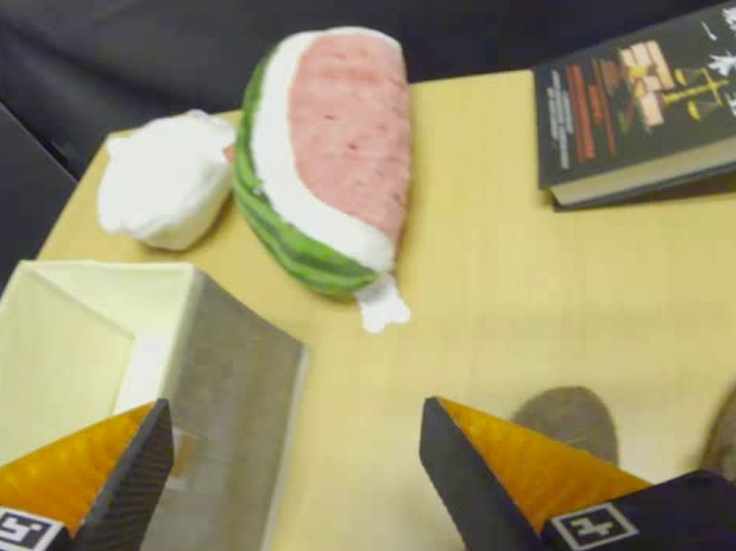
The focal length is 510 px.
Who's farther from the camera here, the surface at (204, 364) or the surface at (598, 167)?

The surface at (598, 167)

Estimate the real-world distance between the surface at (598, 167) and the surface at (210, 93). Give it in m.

Approximately 0.627 m

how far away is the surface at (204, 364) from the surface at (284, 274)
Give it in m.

Approximately 0.205 m

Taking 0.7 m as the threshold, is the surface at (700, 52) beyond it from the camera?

No

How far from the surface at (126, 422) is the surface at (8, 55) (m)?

Approximately 0.933 m

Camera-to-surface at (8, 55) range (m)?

Approximately 0.670 m

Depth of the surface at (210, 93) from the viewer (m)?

Approximately 0.741 m

